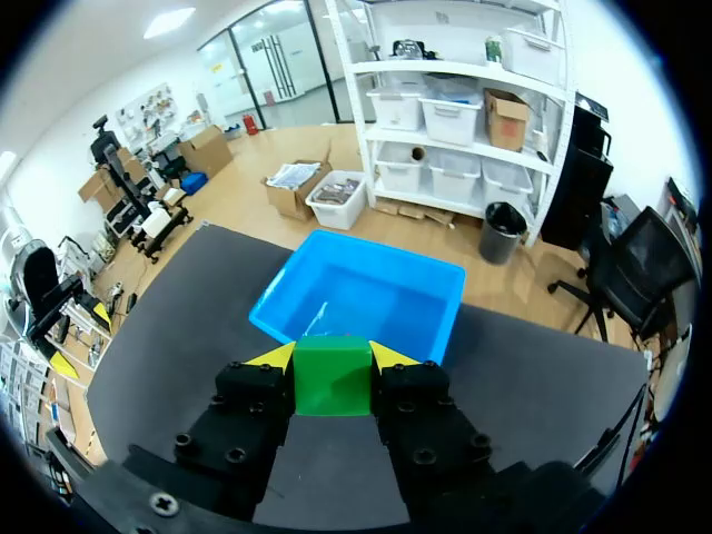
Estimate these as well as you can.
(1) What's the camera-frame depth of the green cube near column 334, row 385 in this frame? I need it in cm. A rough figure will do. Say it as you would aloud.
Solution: nine centimetres
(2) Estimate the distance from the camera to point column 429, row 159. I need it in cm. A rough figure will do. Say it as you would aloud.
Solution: one hundred twenty centimetres
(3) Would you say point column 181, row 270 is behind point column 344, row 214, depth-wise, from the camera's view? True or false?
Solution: false
